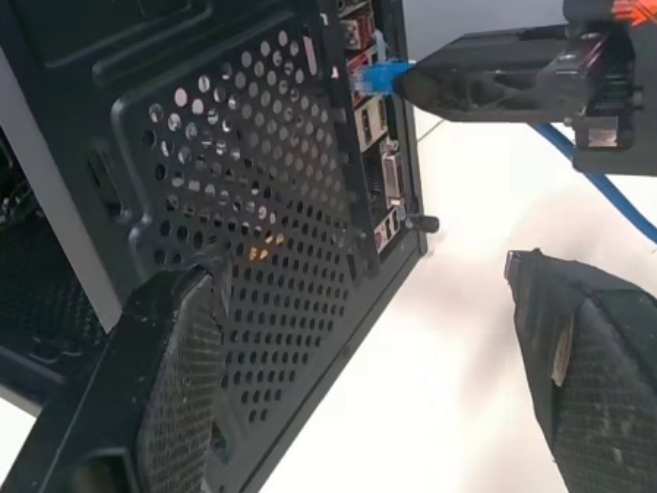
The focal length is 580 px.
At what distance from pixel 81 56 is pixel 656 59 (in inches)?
5.94

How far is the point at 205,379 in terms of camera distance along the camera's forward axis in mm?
89

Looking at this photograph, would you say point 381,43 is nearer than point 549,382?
No

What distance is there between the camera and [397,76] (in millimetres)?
233

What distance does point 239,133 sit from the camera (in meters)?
0.192

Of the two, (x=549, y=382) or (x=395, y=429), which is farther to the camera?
(x=395, y=429)

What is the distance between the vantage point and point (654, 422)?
0.205 ft

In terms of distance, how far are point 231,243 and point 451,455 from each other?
0.122 m

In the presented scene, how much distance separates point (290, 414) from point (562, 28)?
0.177 meters

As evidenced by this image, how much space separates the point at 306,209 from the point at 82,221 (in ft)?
0.316

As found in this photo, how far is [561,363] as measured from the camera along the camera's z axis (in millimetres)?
83

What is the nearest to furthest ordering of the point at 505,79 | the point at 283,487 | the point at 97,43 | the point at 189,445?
1. the point at 189,445
2. the point at 97,43
3. the point at 505,79
4. the point at 283,487

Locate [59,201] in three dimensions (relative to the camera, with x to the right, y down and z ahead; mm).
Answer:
(-72, -12, 152)

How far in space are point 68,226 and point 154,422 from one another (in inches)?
4.23

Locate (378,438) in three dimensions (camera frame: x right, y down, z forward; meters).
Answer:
(0.021, 0.080, 0.245)

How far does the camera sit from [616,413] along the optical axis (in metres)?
0.069

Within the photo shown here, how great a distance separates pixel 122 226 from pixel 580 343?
12.7 centimetres

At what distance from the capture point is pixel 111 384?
66mm

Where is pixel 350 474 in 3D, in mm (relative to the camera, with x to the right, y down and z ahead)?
(9, 91, 233)

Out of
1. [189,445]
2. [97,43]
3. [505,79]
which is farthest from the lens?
[505,79]

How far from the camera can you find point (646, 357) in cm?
6.6

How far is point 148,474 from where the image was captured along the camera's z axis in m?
0.063

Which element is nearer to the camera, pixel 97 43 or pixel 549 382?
pixel 549 382
